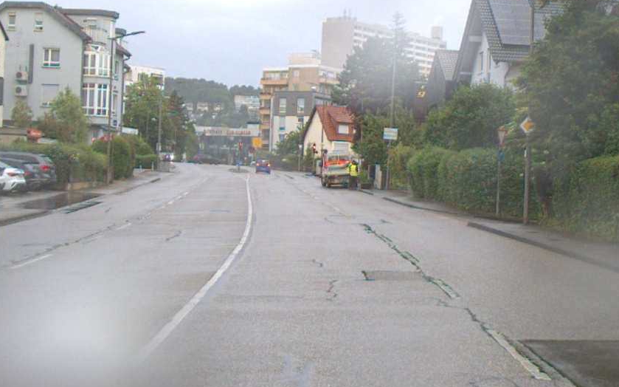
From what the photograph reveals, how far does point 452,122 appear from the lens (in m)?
48.4

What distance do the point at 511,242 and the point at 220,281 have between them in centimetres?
1136

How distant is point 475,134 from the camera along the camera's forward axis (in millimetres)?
48165

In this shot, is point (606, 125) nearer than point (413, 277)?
No

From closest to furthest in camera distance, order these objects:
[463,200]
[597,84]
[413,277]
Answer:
[413,277] < [597,84] < [463,200]

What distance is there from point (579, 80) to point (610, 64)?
3.15ft

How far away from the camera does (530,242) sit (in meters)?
26.3

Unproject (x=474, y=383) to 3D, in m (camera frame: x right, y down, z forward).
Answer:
(1.25, 1.37, 8.99)

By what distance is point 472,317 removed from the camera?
13184 millimetres

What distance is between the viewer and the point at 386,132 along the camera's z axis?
71.2 metres

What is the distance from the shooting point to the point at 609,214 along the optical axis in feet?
88.7

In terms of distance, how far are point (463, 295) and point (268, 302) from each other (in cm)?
267

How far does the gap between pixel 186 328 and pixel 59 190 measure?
46927 mm

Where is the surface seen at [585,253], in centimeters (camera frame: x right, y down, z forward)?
(513, 107, 2193)

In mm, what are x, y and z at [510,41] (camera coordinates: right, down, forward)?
(10774, -7736, 63131)

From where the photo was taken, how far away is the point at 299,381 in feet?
29.6

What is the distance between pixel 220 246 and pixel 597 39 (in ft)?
38.6

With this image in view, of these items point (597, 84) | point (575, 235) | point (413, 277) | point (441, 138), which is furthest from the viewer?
point (441, 138)

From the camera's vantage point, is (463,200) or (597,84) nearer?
(597,84)

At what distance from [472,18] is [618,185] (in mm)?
44628

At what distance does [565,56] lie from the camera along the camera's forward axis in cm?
2996

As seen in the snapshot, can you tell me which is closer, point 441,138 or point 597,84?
point 597,84

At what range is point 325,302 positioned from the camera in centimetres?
1420
